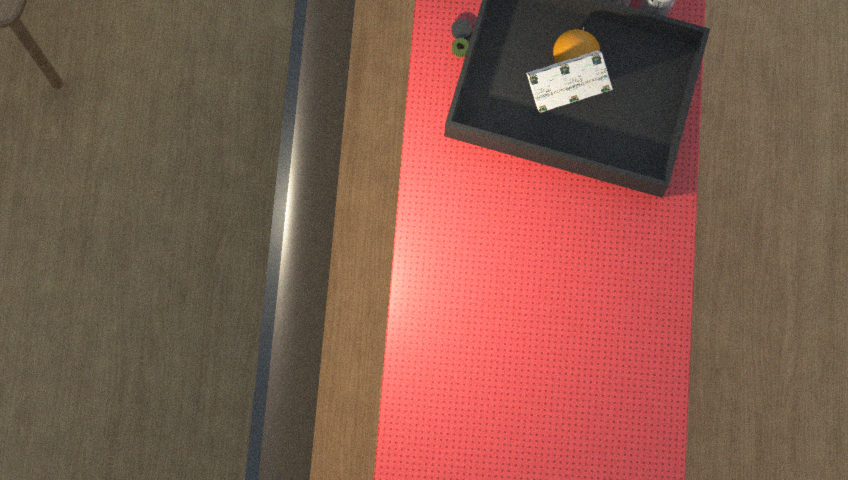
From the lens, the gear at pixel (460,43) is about 2.81 m away.
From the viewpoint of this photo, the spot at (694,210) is 2.75 m away.
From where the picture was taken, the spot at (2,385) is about 3.51 m away.
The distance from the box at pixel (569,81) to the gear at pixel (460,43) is 0.24 m.
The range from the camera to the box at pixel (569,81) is 2.67 m.
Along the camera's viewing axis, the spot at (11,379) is 3.51 m out.
